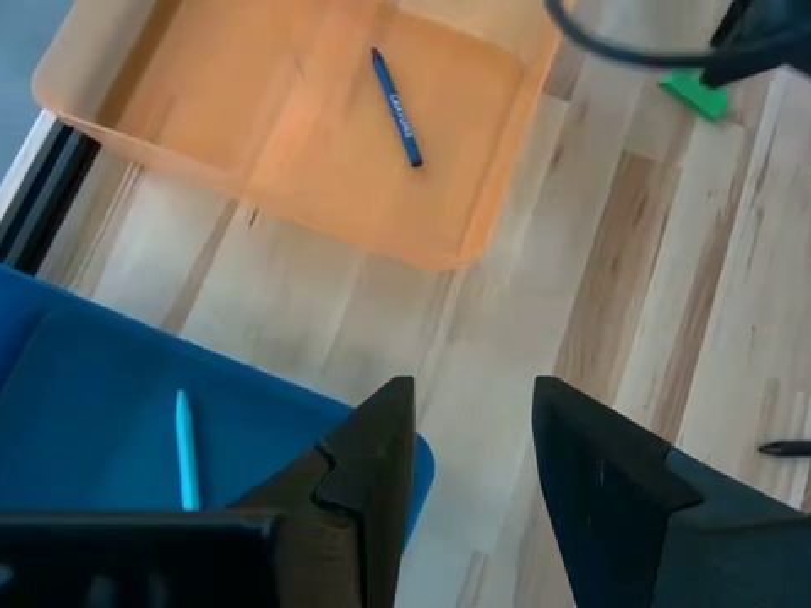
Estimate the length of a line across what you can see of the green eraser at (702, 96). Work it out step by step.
Actual span: about 4.5 cm
Edges: (670, 75), (723, 110)
Apparent span = sqrt((723 - 670)^2 + (110 - 75)^2) = 64 px
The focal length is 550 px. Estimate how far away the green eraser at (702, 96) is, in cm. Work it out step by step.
Distance from the camera = focal length * actual span / apparent span = 550 * 4.5 / 64 = 38.7 cm
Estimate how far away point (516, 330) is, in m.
0.348
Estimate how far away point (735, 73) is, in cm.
31.7
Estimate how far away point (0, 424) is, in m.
0.313
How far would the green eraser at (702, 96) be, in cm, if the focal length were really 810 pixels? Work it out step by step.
Distance from the camera = focal length * actual span / apparent span = 810 * 4.5 / 64 = 57.0 cm
